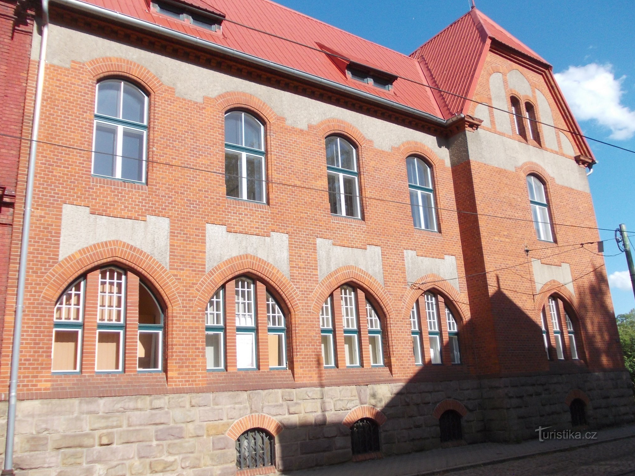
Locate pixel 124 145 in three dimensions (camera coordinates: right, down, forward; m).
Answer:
(-4.04, -1.94, 12.49)

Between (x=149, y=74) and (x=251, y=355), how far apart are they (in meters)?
6.54

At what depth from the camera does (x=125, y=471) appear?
10.4 m

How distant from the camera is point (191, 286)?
12227 mm

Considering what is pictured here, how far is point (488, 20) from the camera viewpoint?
72.8 ft

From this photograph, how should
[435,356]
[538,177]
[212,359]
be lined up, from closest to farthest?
[212,359], [435,356], [538,177]

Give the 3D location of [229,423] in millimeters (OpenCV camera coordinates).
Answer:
(-1765, 3704, 11851)

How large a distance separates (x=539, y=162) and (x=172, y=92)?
12508mm

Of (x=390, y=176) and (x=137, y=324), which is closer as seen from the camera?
(x=137, y=324)

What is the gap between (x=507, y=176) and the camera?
1851 centimetres

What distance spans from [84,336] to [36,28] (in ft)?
20.2

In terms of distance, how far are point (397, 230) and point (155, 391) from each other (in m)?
7.77

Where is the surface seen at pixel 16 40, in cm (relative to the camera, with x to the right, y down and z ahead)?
(-576, -378, 1143)

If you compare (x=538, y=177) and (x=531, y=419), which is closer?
(x=531, y=419)

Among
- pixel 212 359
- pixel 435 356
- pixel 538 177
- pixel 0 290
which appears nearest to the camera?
pixel 0 290

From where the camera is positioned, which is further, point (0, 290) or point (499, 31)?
point (499, 31)

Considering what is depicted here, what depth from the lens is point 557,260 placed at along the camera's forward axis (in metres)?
18.8

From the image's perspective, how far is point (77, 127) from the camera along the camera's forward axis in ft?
38.6

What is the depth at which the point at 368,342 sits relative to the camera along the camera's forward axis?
48.3 feet

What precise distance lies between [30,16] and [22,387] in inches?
279

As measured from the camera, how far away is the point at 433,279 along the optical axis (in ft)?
53.6

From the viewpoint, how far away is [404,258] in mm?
15913

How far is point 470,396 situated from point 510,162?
7.52m
